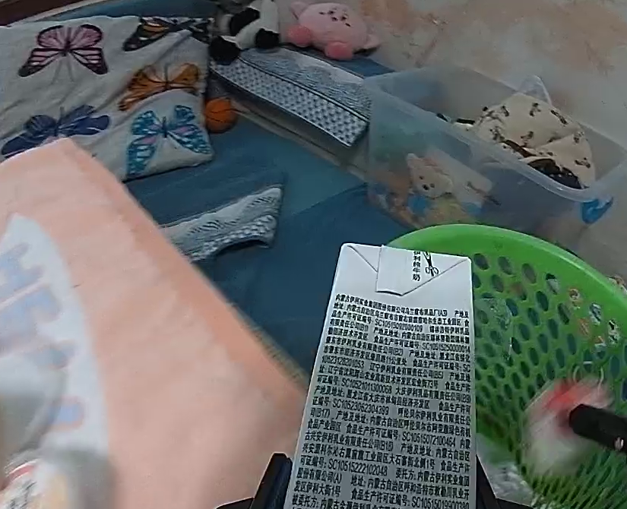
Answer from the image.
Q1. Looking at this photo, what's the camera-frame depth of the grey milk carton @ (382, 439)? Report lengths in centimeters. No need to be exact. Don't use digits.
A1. nine centimetres

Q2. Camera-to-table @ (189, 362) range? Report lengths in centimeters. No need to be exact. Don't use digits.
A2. twenty-six centimetres

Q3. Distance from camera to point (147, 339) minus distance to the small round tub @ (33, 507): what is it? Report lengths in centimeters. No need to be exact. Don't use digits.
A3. eleven centimetres

